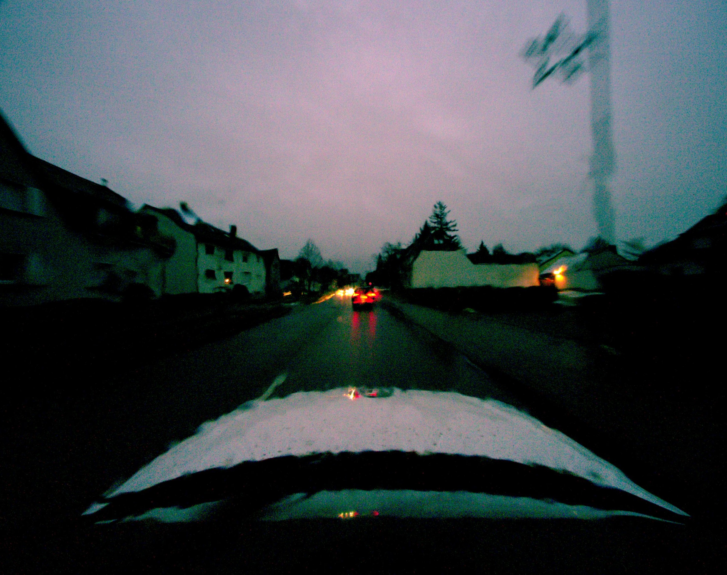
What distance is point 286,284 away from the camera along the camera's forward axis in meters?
63.7

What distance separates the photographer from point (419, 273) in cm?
4223

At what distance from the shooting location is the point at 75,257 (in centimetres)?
1319

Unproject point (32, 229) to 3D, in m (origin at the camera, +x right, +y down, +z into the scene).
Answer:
(-14.05, -2.33, 11.38)

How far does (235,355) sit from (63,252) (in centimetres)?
1290

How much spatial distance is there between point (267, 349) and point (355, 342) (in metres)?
2.35

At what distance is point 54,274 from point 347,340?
14136mm

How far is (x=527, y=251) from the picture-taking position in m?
42.5

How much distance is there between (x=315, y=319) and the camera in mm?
13428

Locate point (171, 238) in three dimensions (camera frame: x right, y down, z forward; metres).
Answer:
(-20.51, -4.85, 28.30)

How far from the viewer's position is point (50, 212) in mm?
12051

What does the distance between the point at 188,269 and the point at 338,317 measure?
22.2 metres

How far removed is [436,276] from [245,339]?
1433 inches

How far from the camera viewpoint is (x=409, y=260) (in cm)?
4589

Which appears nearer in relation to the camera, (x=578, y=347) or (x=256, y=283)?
(x=578, y=347)

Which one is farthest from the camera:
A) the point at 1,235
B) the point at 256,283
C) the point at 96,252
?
the point at 256,283

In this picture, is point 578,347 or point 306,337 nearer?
point 578,347

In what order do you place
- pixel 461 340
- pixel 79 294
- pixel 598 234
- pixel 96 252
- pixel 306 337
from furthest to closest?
pixel 96 252 > pixel 79 294 > pixel 306 337 > pixel 461 340 > pixel 598 234

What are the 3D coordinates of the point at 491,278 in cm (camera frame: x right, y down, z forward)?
(1886, -114, 4169)

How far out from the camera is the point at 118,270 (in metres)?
16.1

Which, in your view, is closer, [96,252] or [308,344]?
[308,344]

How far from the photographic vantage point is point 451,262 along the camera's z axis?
42.0 m

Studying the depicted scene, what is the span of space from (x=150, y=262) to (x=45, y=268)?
661cm
